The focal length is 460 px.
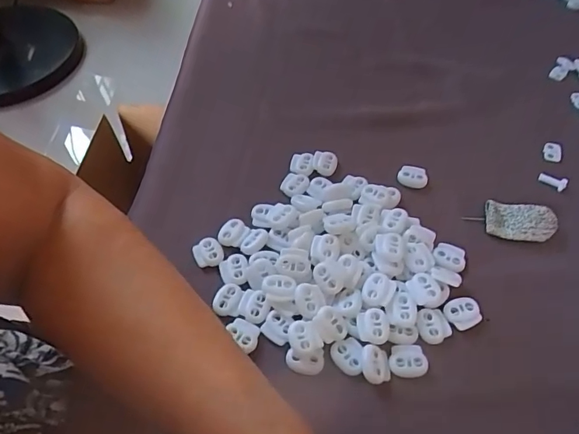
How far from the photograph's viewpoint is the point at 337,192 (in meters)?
0.33

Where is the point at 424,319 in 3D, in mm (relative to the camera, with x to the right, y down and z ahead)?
(84, 64, 285)

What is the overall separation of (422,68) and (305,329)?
291 mm

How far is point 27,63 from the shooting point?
1.27 m

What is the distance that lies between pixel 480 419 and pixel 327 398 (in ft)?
0.28

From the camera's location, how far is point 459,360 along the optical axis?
271 millimetres

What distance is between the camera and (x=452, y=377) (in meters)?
0.27

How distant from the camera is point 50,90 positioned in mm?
1302

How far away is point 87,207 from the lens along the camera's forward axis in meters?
0.27

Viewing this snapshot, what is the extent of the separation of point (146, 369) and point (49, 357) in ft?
0.45

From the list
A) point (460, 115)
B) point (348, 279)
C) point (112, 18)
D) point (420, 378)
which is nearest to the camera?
point (420, 378)

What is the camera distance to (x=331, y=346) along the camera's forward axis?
27.5 centimetres

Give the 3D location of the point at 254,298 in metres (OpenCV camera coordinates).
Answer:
(-0.022, 0.052, 0.294)

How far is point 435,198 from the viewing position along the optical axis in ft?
1.14

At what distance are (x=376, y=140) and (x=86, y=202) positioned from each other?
0.25m

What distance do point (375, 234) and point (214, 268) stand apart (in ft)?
0.37

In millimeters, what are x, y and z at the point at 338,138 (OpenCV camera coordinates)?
(43, -69, 402)

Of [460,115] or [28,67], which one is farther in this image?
[28,67]

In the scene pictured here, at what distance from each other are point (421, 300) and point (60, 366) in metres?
0.25

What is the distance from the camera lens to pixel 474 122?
397 millimetres

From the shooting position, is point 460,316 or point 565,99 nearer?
point 460,316

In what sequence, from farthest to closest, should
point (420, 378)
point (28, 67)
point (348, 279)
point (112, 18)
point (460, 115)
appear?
1. point (112, 18)
2. point (28, 67)
3. point (460, 115)
4. point (348, 279)
5. point (420, 378)

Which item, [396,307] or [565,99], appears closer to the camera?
[396,307]
